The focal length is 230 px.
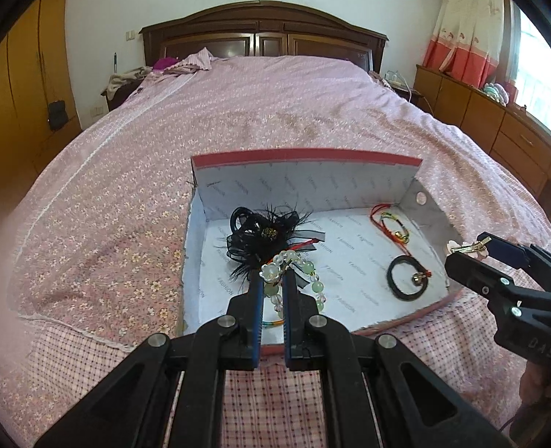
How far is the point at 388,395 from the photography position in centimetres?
4.5

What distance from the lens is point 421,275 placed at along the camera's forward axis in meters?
0.204

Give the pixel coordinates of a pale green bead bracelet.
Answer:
(306, 269)

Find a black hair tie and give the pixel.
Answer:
(409,278)

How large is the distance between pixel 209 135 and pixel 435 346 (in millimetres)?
501

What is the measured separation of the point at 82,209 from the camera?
0.827 ft

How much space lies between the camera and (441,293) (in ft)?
0.630

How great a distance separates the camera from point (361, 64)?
56.81 inches

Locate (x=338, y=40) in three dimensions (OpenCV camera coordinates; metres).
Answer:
(0.532, -1.513, 1.335)

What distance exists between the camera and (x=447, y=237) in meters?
0.212

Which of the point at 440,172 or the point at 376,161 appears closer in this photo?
the point at 376,161

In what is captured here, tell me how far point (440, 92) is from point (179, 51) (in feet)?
7.406

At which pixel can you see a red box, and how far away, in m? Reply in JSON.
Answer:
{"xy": [304, 159], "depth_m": 0.222}

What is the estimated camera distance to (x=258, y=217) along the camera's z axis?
0.209 metres

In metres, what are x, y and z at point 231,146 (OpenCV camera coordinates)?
(-0.080, -0.140, 0.385)

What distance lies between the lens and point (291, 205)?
267 mm

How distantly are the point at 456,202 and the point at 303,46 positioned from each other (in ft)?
5.574

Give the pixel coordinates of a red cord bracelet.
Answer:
(392, 228)

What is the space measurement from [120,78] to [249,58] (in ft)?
3.132

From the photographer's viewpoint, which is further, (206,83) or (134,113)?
(206,83)

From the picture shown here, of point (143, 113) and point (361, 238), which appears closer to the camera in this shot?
point (361, 238)
